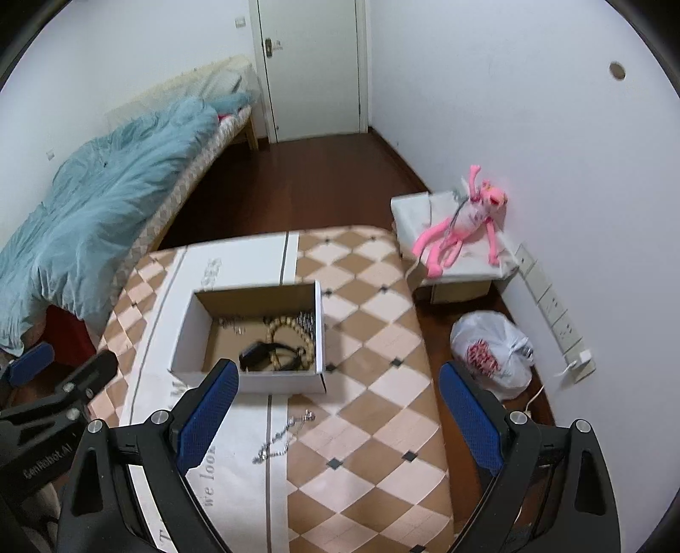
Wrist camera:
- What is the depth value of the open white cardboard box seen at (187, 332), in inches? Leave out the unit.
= 11.5
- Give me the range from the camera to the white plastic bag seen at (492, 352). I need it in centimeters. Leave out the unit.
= 57.1
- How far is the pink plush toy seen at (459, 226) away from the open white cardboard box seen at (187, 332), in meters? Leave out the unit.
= 0.815
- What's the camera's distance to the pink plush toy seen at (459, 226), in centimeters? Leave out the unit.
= 78.6
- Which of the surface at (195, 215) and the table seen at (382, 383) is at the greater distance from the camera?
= surface at (195, 215)
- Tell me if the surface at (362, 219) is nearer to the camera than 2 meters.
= Yes
